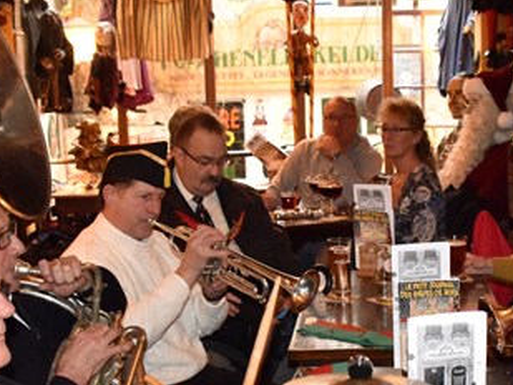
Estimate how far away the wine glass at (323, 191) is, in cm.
746.5
